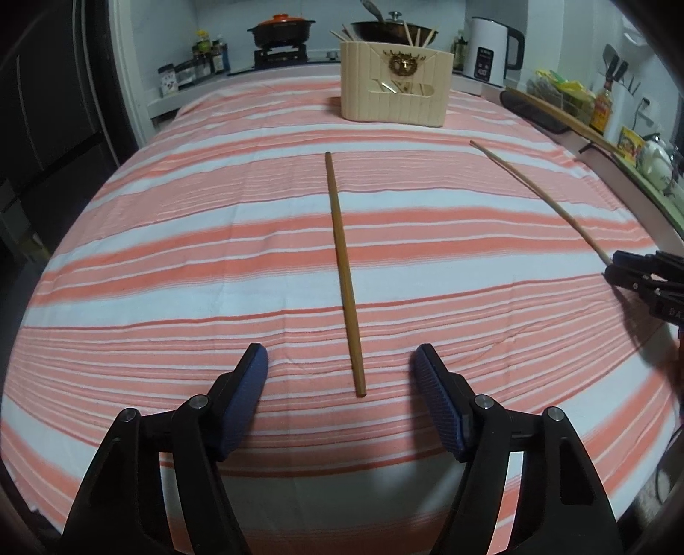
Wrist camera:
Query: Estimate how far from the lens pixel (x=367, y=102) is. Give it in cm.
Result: Around 30.8 centimeters.
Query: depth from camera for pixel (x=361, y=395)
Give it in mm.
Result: Around 107 millimeters.
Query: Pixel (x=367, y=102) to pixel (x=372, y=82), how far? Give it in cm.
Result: Around 3.2 centimeters.
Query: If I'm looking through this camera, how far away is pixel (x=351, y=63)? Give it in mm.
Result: Around 264 millimeters.
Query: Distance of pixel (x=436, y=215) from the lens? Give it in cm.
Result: Around 18.5 centimeters.
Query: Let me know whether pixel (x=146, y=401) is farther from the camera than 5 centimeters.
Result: Yes.
